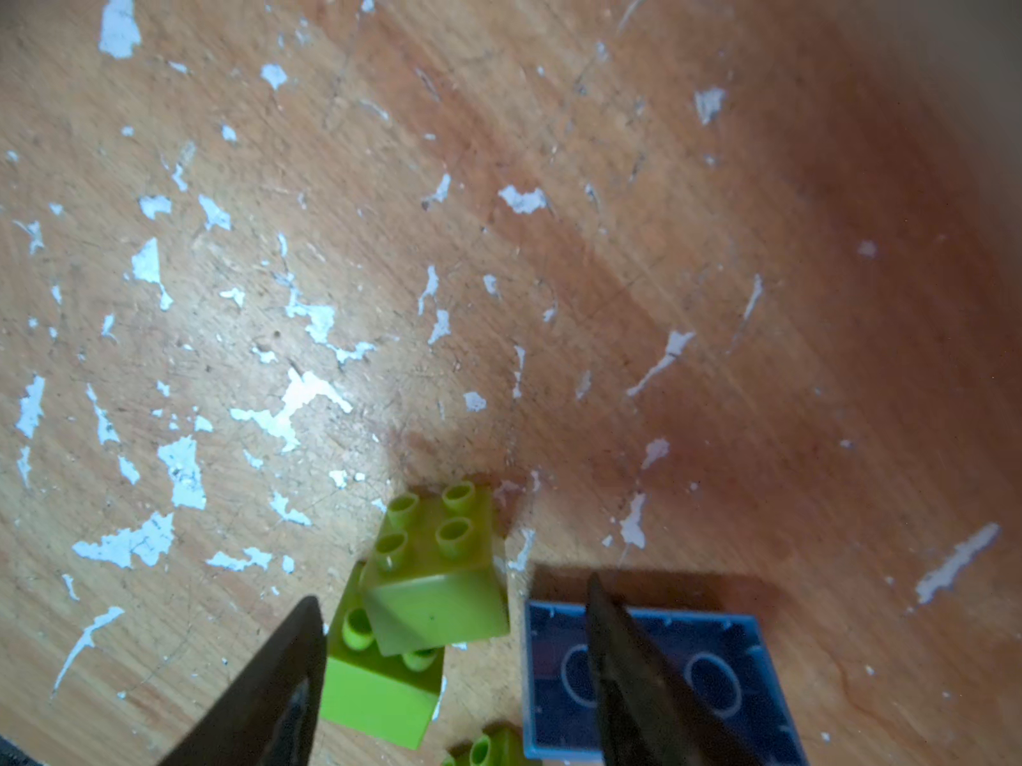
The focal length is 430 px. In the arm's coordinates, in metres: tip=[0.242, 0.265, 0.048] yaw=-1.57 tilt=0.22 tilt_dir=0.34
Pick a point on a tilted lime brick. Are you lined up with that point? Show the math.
Tilted lime brick: pixel (432, 596)
Going straight down, the gripper lands at: (459, 604)
Gap right in the picture ≈ -0.006 m
Gap up in the picture ≈ 0.002 m
Picture right, in the arm's axes = (cos(yaw), sin(yaw)) = (cos(-1.57), sin(-1.57)) = (0.001, -1.000)
Picture up, in the arm's axes = (-sin(yaw), cos(yaw)) = (1.000, 0.001)
Move = gap right × picture right + gap up × picture up = -0.006 × (0.001, -1.000) + 0.002 × (1.000, 0.001) = (0.002, 0.006) m
Target = tip + move = (0.242, 0.265) + (0.002, 0.006) = (0.244, 0.271) m
Length of the move = √(0.002² + 0.006²) = 0.006 m
Lined up (within 0.02 m)? 0.006 < 0.02, so yes
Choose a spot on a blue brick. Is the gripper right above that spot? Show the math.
Blue brick: pixel (551, 663)
Going straight down, the gripper lands at: (459, 604)
Gap right in the picture ≈ 0.024 m
Gap up in the picture ≈ -0.027 m
Picture right, in the arm's axes = (cos(yaw), sin(yaw)) = (cos(-1.57), sin(-1.57)) = (0.001, -1.000)
Picture up, in the arm's axes = (-sin(yaw), cos(yaw)) = (1.000, 0.001)
Move = gap right × picture right + gap up × picture up = 0.024 × (0.001, -1.000) + (-0.027) × (1.000, 0.001) = (-0.027, -0.024) m
Target = tip + move = (0.242, 0.265) + (-0.027, -0.024) = (0.215, 0.241) m
Length of the move = √((-0.027)² + (-0.024)²) = 0.036 m
Lined up (within 0.02 m)? 0.036 ≥ 0.02, so no
